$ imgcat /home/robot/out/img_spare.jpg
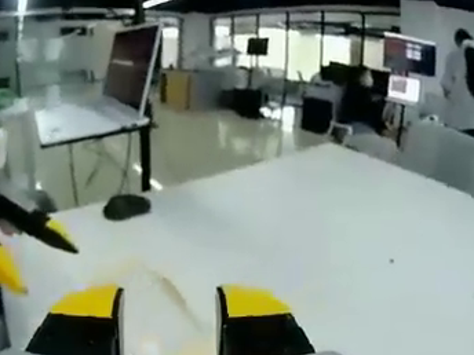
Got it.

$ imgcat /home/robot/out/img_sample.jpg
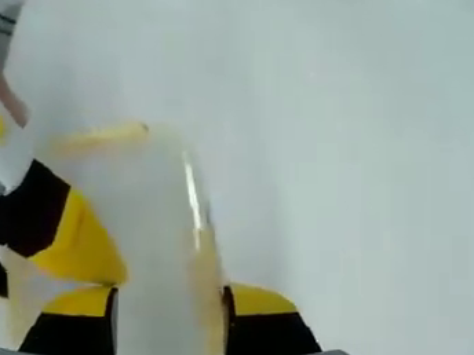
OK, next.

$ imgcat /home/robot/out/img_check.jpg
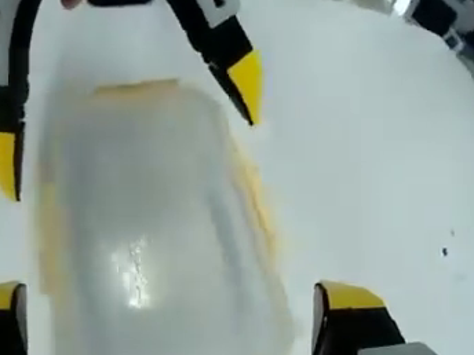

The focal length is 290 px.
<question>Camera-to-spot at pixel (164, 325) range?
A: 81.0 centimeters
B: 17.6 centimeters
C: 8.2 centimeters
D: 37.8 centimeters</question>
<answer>B</answer>
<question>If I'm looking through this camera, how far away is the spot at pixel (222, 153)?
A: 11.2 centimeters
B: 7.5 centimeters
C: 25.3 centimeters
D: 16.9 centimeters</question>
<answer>C</answer>
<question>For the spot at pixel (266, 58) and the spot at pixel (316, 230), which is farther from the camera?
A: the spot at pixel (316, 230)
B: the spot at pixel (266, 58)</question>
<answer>B</answer>
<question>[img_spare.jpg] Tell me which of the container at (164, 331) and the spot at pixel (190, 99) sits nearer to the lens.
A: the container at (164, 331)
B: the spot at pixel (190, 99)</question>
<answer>A</answer>
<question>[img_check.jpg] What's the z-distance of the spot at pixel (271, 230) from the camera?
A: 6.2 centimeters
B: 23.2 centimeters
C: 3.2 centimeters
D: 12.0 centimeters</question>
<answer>B</answer>
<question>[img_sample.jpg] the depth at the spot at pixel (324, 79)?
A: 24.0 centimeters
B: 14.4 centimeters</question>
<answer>A</answer>
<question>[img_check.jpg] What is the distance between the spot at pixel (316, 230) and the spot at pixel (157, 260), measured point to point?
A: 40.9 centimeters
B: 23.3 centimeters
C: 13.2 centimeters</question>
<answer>C</answer>
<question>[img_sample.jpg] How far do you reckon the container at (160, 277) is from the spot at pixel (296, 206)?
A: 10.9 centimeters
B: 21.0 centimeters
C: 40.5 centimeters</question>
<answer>A</answer>
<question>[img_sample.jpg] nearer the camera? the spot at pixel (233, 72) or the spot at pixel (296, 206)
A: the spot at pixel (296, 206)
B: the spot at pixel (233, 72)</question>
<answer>A</answer>
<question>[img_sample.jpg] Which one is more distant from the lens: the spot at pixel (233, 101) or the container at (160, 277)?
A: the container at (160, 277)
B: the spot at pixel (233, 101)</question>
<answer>B</answer>
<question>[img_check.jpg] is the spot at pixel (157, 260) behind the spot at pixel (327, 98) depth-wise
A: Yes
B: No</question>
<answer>B</answer>
